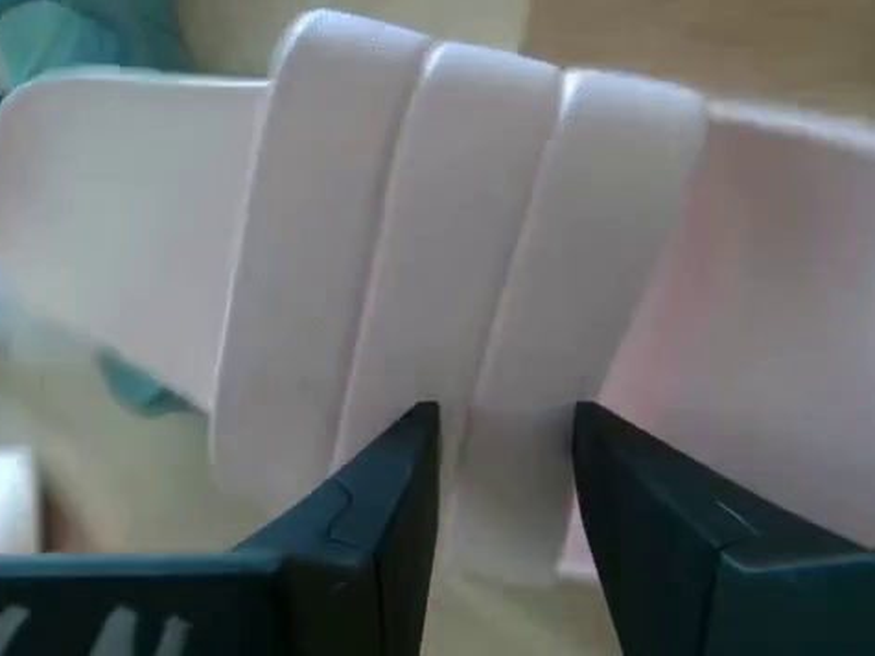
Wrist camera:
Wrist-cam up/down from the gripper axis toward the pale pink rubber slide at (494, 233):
up
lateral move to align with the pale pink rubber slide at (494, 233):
left: 0.4 centimetres
